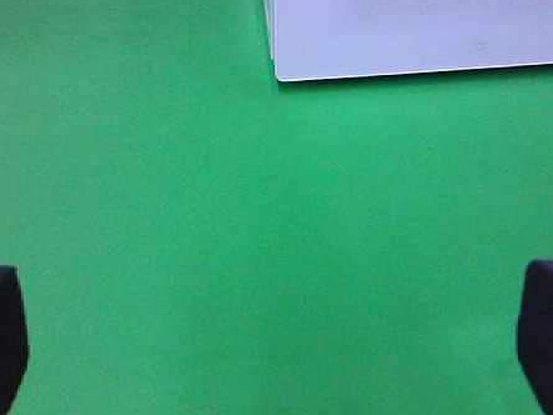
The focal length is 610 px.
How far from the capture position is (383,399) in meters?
0.36

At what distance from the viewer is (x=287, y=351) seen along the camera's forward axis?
1.255 feet

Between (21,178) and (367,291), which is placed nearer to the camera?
(367,291)

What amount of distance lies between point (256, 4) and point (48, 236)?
0.995 ft

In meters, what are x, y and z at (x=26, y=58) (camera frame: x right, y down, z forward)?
(-0.231, -0.138, 0.562)

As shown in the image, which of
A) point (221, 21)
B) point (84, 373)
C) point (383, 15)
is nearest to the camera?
point (84, 373)

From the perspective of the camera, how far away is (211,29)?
575 millimetres

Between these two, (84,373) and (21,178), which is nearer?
(84,373)

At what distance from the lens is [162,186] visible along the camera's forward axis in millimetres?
463

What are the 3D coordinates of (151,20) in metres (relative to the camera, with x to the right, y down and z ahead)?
(-0.122, -0.182, 0.588)

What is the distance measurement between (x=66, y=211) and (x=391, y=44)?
280 millimetres

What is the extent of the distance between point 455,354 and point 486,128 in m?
0.19

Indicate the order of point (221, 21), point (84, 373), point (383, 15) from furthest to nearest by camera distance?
point (221, 21)
point (383, 15)
point (84, 373)

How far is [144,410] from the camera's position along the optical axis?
0.37m

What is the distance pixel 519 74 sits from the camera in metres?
0.52

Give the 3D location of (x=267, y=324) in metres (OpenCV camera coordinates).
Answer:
(-0.005, 0.072, 0.394)

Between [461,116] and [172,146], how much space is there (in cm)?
23.2

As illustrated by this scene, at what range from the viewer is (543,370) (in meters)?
0.12

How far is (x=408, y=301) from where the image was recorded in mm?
398

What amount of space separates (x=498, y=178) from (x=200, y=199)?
21.9 centimetres

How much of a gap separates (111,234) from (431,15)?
28.9 cm

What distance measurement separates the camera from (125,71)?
54.5cm

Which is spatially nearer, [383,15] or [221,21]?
[383,15]
